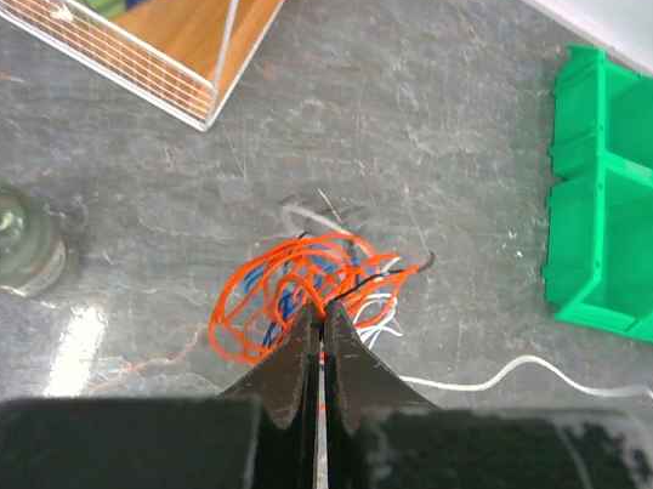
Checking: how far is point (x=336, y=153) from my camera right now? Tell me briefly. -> Close to 50.0 centimetres.
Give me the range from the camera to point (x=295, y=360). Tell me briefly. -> 10.2 centimetres, roughly.
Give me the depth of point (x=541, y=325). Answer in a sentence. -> It's 55.1 centimetres away.
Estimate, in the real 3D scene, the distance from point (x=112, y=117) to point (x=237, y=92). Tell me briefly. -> About 11.9 centimetres apart.
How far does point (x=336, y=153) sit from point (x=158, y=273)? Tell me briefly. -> Around 21.6 centimetres, point to point.
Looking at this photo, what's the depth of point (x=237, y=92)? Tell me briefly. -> Depth: 47.5 centimetres.
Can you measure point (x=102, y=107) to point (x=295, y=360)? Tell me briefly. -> approx 40.6 centimetres
